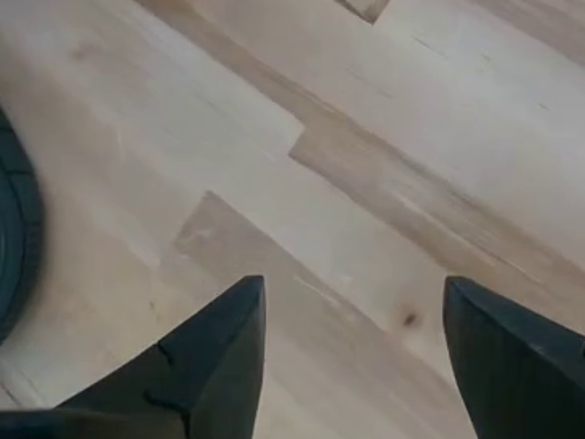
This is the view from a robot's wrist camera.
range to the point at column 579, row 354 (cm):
7.2
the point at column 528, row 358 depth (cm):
7.4
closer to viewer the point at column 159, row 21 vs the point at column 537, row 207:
point at column 537, row 207
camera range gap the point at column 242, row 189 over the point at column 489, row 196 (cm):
3.3
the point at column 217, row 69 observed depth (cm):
21.3
